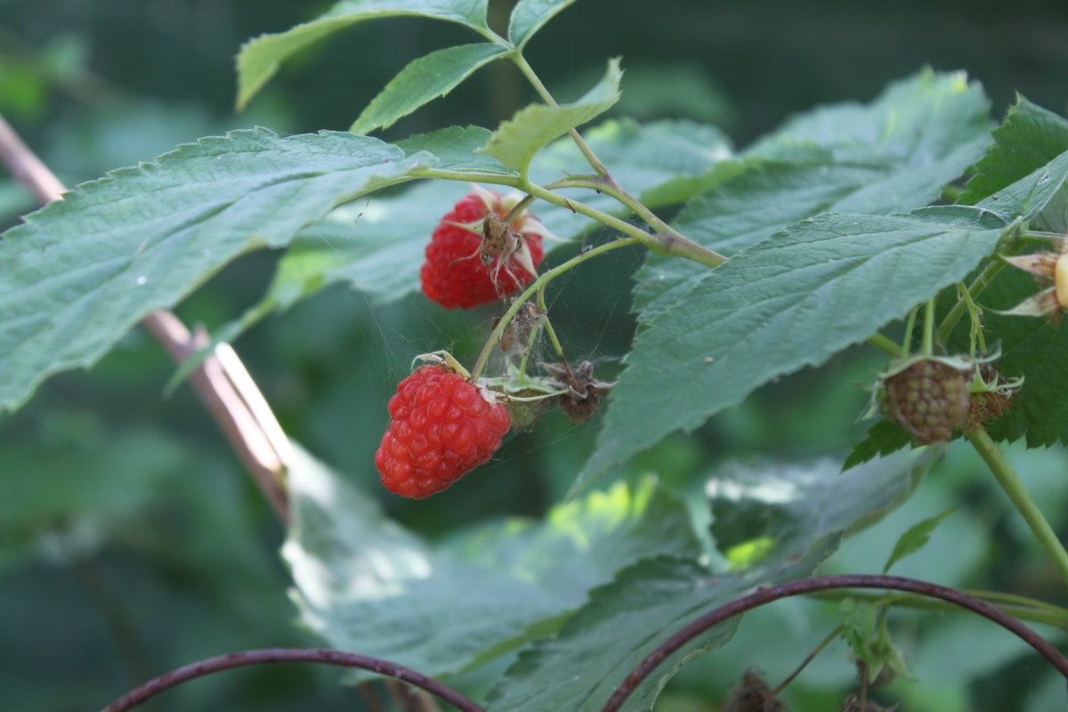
(1) What gripper opening do I need for the unripe green raspberry seen at column 928, row 400? Use centimetres. Number only.
Solution: 1.2
(2) The raspberry seen at column 437, row 432 — how wide is it in reality? Use centimetres. Number only.
Solution: 1.6
(3) Find the depth of the unripe green raspberry seen at column 928, row 400. Use centimetres. Number only.
Solution: 19.1
(4) distance from camera to the berry stalk seen at column 535, row 289? Use centimetres. Number only.
Solution: 20.9
